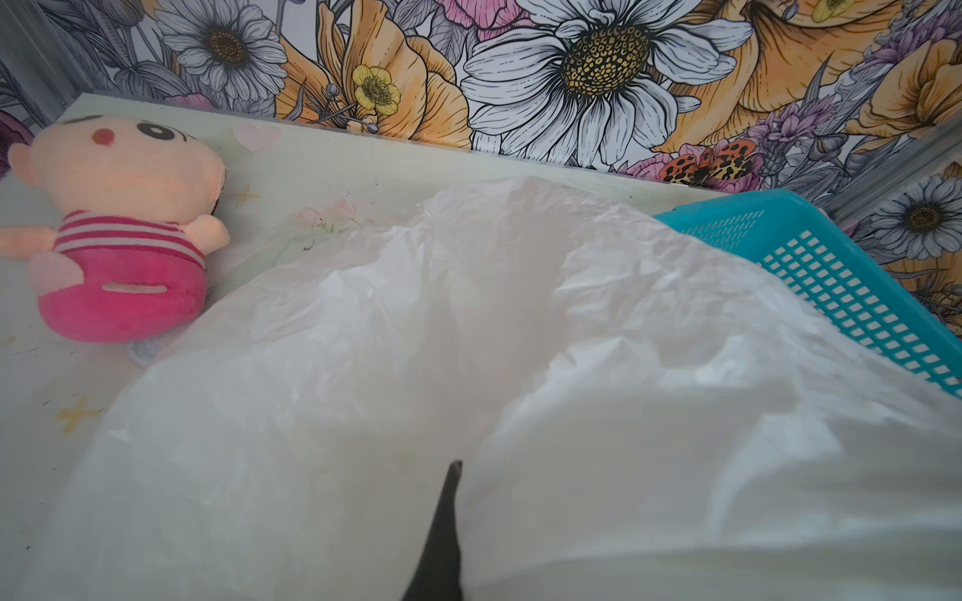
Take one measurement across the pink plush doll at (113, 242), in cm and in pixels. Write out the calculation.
Physical size ≈ 16.6 cm
Edge pixels: (106, 342), (123, 117)
Size in pixels = sqrt((123 - 106)^2 + (342 - 117)^2) = 226 px
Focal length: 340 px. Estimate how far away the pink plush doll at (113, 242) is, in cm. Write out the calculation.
Distance from the camera = focal length * physical size / size in pixels = 340 * 16.6 / 226 = 25.0 cm
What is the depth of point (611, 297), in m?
0.09
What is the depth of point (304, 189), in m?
0.38
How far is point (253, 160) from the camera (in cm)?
38.8
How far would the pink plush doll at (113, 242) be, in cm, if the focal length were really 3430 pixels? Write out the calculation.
Distance from the camera = focal length * physical size / size in pixels = 3430 * 16.6 / 226 = 251.9 cm
